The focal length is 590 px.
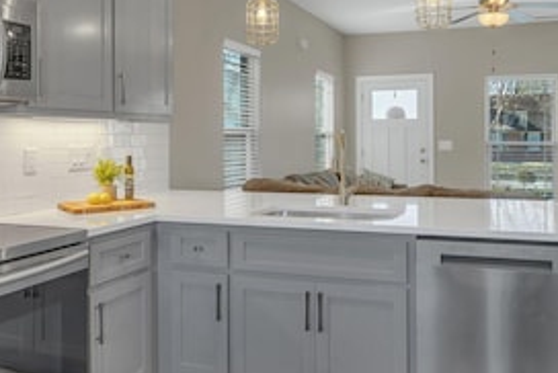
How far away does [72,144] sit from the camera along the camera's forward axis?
10.3ft

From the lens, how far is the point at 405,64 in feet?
25.6

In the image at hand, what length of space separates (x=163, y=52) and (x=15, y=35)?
1.09m

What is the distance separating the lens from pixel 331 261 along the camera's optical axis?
2.51 m

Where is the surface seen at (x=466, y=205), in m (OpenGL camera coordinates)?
(0.97, -0.09, -2.97)

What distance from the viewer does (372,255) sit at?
2436 mm

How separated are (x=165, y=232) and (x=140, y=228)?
0.42 ft

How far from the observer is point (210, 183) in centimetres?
455

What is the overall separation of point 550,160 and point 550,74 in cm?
109

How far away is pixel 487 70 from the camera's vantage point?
290 inches

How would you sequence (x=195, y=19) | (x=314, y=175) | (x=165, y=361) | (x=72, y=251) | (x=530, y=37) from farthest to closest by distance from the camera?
1. (x=530, y=37)
2. (x=314, y=175)
3. (x=195, y=19)
4. (x=165, y=361)
5. (x=72, y=251)

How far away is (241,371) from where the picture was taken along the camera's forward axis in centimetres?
272

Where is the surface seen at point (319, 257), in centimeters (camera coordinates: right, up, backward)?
(18, -29, -253)

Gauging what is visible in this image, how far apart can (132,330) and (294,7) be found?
4.43 m

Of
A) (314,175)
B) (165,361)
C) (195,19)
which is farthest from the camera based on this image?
(314,175)

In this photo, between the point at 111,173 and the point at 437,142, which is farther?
the point at 437,142

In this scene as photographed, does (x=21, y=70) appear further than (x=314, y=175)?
No

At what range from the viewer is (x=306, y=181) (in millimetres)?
5477

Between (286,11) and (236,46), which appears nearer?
(236,46)

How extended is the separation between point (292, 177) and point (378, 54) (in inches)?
130

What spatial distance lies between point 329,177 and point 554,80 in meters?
3.41

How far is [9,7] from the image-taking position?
2237 mm

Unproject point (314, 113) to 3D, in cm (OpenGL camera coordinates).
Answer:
(44, 89, -691)
